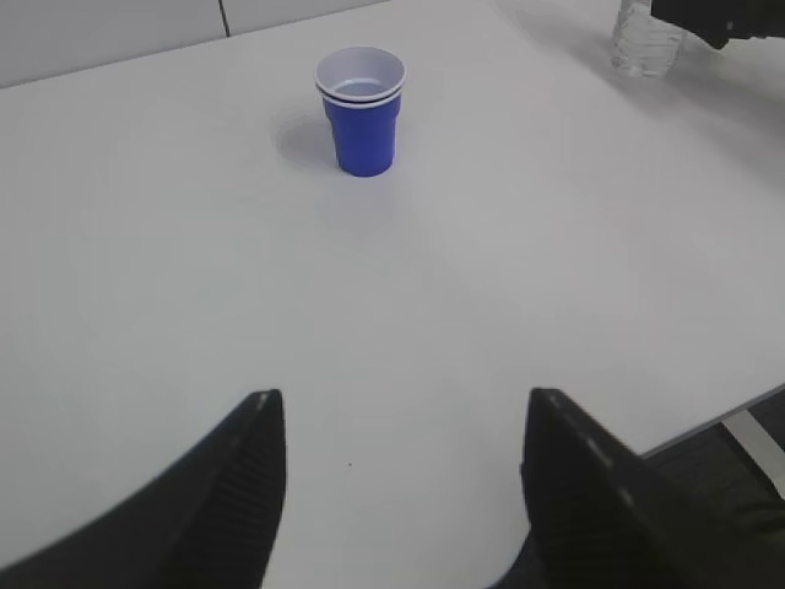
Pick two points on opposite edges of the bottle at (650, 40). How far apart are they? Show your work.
Real span ≈ 6.3 cm
Edge pixels: (615, 31), (679, 48)
Apparent span = √((679 − 615)² + (48 − 31)²) = 66 px
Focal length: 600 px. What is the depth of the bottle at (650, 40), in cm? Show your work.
Depth = focal length × real span / apparent span = 600 × 6.3 / 66 = 57.3 cm
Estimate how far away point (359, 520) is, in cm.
34.1
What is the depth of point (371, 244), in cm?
47.6
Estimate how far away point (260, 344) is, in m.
0.42
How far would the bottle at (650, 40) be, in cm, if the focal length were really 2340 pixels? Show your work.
Depth = focal length × real span / apparent span = 2340 × 6.3 / 66 = 223.4 cm
